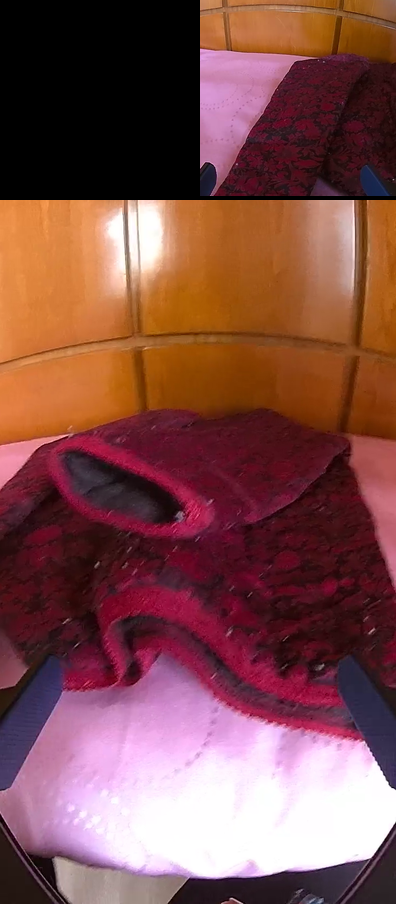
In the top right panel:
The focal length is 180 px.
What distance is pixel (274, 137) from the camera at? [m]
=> 0.209
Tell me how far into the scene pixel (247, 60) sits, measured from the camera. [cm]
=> 47.9
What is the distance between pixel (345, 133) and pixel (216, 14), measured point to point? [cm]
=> 59.5
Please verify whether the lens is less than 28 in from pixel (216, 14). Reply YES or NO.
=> YES
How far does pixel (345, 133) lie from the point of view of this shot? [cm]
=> 20.7
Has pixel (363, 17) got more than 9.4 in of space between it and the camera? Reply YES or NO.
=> YES
